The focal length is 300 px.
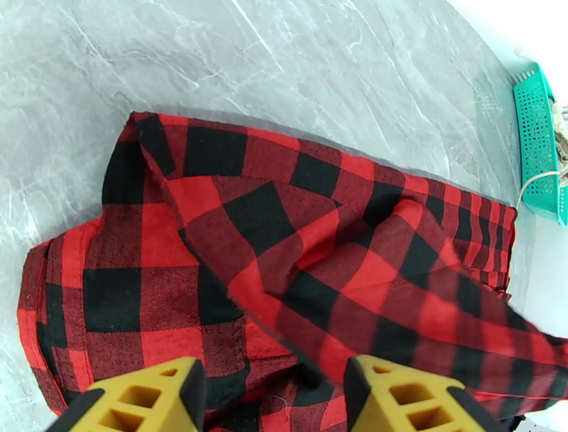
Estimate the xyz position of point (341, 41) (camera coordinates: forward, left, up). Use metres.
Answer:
(0.233, -0.061, 0.168)

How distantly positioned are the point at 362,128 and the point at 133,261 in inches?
8.22

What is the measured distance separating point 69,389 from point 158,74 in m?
0.22

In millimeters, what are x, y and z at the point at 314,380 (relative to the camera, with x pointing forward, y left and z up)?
(211, -31, -125)

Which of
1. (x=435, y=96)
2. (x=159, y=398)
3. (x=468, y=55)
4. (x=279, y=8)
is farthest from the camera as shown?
(x=468, y=55)

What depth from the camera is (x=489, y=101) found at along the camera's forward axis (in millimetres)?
380

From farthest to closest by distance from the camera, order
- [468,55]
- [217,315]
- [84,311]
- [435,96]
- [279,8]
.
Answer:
[468,55] > [435,96] > [279,8] > [217,315] > [84,311]

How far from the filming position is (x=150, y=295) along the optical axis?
0.16 m

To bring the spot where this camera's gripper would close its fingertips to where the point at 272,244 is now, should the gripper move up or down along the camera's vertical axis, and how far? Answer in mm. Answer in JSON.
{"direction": "up", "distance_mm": 35}

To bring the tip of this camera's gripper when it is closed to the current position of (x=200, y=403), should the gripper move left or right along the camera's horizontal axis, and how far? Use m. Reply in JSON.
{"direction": "left", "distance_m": 0.028}

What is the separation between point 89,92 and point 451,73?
0.42m

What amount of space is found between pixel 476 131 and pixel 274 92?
1.092ft

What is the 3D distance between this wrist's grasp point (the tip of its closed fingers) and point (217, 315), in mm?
102

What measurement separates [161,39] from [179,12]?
3.0 cm

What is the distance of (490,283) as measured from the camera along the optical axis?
0.38 meters

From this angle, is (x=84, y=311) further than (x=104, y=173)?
No

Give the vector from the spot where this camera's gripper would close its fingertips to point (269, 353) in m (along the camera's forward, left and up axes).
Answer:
(0.114, 0.007, -0.047)

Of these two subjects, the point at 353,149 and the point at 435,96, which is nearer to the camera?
the point at 353,149

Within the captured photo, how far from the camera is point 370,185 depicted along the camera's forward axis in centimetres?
22.8

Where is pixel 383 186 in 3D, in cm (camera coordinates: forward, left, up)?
(23.4, -8.9, 3.0)

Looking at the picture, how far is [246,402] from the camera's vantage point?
198mm

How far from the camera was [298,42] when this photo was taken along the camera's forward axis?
21.4 centimetres

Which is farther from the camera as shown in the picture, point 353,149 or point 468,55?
point 468,55

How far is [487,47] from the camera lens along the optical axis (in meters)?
0.40

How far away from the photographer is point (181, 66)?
17.6cm

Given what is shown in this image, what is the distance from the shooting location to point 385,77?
0.26 metres

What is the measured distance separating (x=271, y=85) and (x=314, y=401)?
0.820 feet
